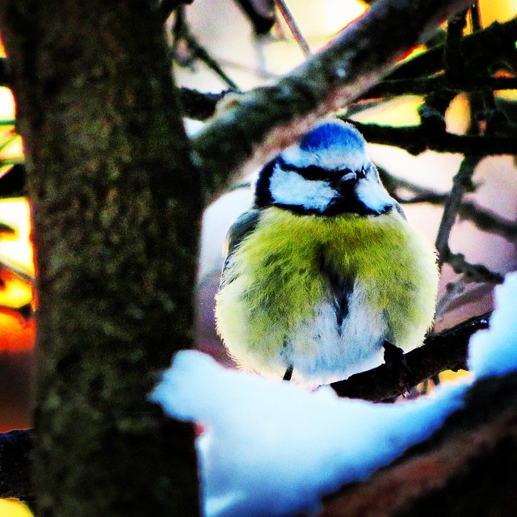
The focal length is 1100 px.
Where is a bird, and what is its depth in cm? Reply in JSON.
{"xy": [324, 266], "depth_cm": 31.5}
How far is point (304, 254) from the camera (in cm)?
31.7
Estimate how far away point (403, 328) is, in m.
0.326
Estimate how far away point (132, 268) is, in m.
0.194
